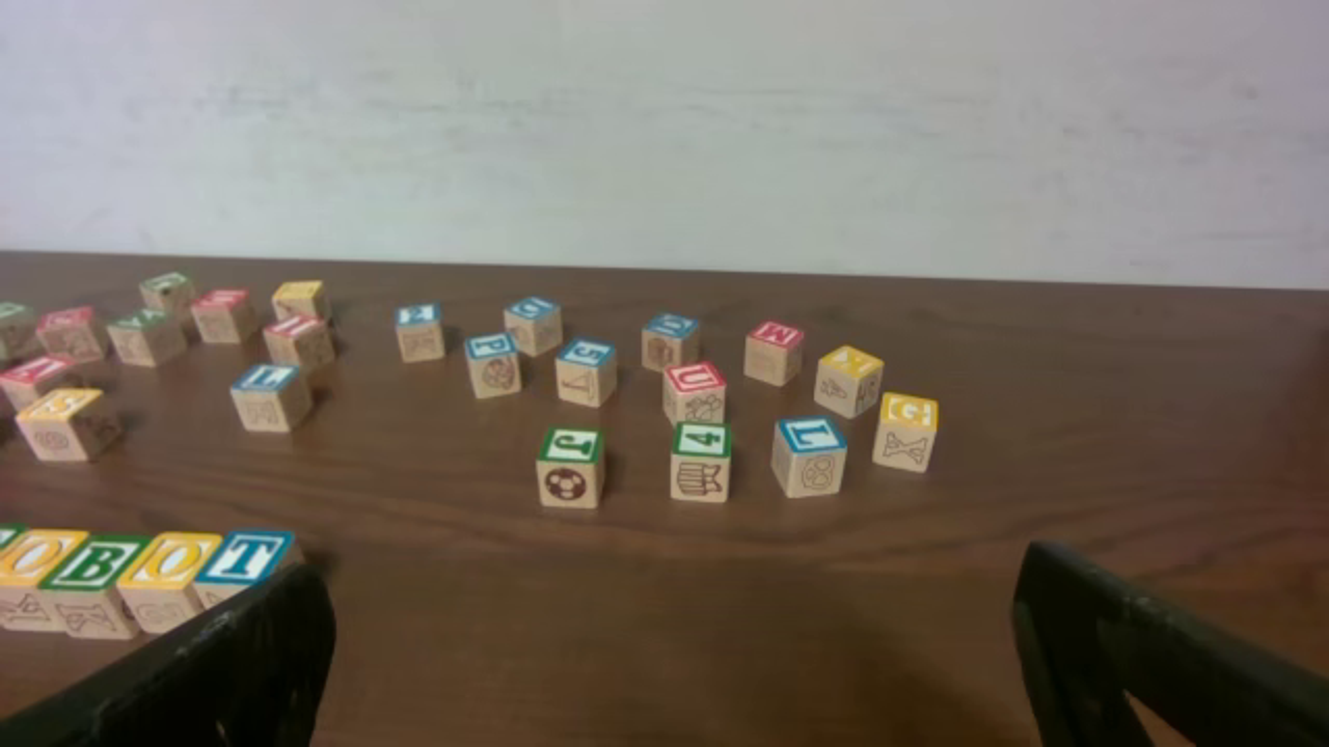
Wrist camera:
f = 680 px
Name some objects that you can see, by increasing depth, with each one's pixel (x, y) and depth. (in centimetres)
wooden alphabet block: [84, 592], 26.8 cm
wooden alphabet block: [158, 590], 26.9 cm
wooden alphabet block: [246, 559], 28.2 cm
wooden alphabet block: [570, 461], 34.0 cm
wooden alphabet block: [700, 455], 34.5 cm
wooden alphabet block: [808, 453], 34.6 cm
wooden alphabet block: [65, 424], 36.9 cm
wooden alphabet block: [906, 432], 36.9 cm
wooden alphabet block: [268, 397], 39.3 cm
wooden alphabet block: [848, 382], 41.7 cm
wooden alphabet block: [586, 370], 41.9 cm
wooden alphabet block: [493, 360], 42.7 cm
wooden alphabet block: [671, 339], 45.1 cm
wooden alphabet block: [304, 343], 45.6 cm
wooden alphabet block: [148, 337], 46.3 cm
wooden alphabet block: [77, 335], 46.7 cm
wooden alphabet block: [420, 333], 46.9 cm
wooden alphabet block: [534, 324], 47.4 cm
wooden alphabet block: [229, 316], 49.0 cm

